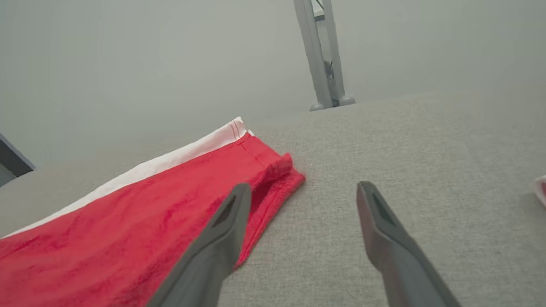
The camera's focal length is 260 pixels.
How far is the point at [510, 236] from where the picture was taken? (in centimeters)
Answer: 13.6
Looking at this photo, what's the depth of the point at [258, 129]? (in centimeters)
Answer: 36.7
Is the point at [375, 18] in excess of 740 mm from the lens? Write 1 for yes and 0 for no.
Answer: 0
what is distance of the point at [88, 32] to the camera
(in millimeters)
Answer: 642
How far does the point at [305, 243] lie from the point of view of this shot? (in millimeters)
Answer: 182
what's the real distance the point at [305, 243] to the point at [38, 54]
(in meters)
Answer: 0.841
